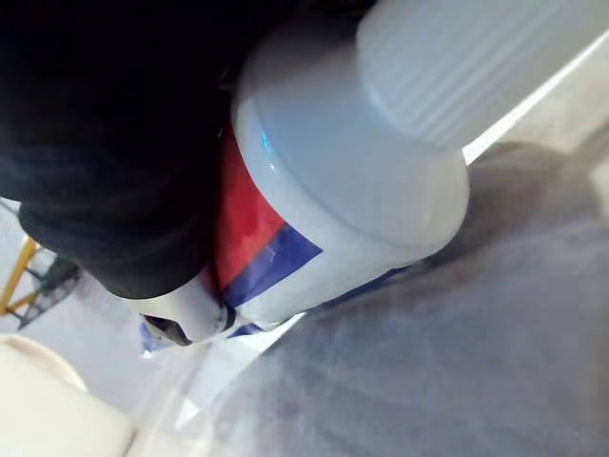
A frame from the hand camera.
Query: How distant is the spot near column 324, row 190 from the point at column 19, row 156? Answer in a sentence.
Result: Going straight from the point at column 19, row 156 to the spot near column 324, row 190 covers 2.2 inches.
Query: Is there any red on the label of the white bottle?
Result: Yes, there is
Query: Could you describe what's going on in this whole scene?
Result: A pale plastic bottle with a coloured label is seen very close up, tilted across the view beside a large black object. Behind it is a greyish surface, with a cream-coloured object in the lower left corner and something yellow at the left edge.
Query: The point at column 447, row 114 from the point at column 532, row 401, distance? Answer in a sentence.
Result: The distance from the point at column 447, row 114 to the point at column 532, row 401 is 2.7 inches.
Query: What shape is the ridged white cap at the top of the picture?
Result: Roughly cylindrical
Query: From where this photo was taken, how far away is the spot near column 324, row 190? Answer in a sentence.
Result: Measured from the camera, the spot near column 324, row 190 is 2.3 inches away.
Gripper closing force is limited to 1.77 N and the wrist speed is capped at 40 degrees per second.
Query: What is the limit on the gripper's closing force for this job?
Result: 1.77 N
